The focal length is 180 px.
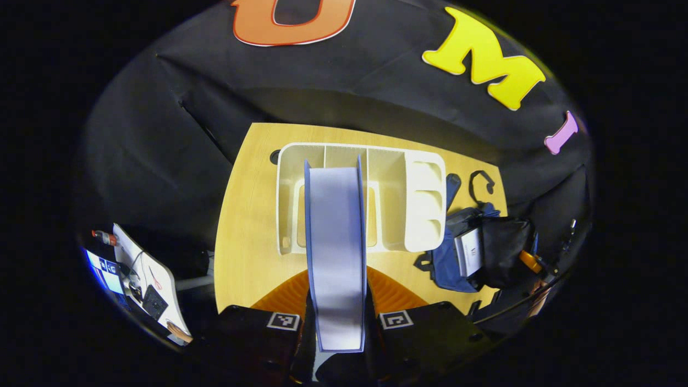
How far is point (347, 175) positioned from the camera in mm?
119

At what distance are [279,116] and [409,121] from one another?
0.396 metres

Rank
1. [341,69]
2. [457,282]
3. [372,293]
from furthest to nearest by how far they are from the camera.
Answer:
[457,282], [341,69], [372,293]

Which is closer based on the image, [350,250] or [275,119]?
[350,250]

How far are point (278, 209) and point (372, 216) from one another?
25.7 cm

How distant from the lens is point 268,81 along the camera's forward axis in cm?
31.6

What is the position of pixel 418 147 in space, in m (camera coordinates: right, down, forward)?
(0.261, -0.183, 0.554)

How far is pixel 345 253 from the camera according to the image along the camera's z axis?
108mm

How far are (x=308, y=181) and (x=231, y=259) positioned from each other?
16.02 inches

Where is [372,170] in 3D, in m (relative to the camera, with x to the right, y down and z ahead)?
(0.067, -0.062, 0.398)

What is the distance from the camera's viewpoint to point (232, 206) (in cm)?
39.2

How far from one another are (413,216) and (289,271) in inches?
12.54

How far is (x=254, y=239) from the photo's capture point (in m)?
0.379

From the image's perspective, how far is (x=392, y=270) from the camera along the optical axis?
16.88 inches

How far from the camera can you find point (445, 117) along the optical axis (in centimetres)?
41.1

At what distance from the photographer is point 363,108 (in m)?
0.425

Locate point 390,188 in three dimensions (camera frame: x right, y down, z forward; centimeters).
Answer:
(10.9, -1.3, 40.0)

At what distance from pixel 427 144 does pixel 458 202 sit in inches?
10.35

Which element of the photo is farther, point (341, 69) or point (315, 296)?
point (341, 69)

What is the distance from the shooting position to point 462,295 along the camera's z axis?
0.419 metres

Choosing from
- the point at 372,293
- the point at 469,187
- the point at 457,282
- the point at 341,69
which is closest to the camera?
the point at 372,293

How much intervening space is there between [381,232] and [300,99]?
18.00 inches

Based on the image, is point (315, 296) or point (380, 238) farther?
point (380, 238)
